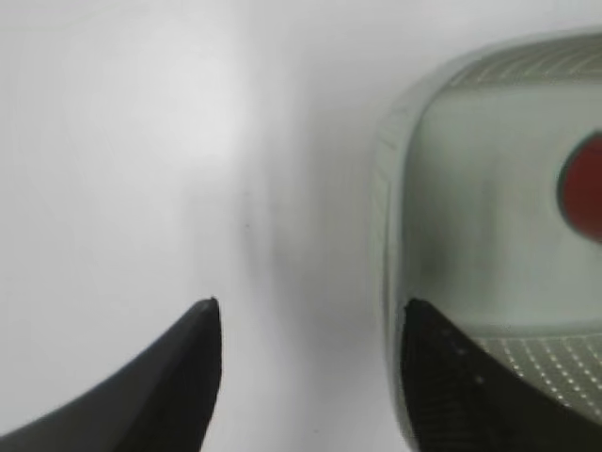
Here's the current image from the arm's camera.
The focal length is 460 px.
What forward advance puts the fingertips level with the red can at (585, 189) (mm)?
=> Approx. 110 mm
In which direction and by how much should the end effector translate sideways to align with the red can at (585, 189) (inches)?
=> Right: 5.1 in
